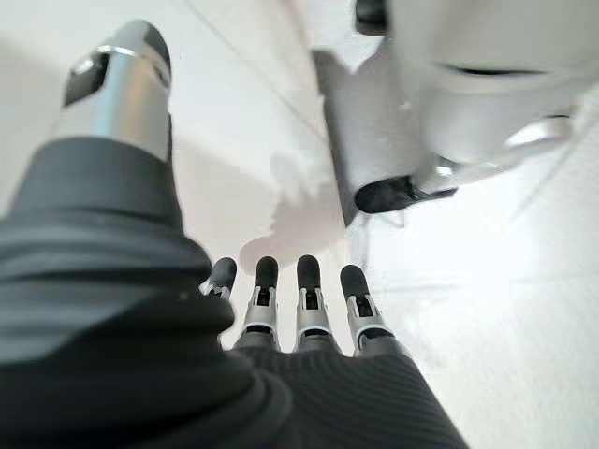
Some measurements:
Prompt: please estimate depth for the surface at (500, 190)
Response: 50.3 cm

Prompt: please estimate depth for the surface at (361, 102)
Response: 59.7 cm

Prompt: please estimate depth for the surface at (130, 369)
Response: 4.8 cm

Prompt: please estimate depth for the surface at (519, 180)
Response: 49.6 cm

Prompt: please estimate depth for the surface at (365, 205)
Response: 56.8 cm

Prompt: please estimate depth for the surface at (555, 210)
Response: 47.9 cm

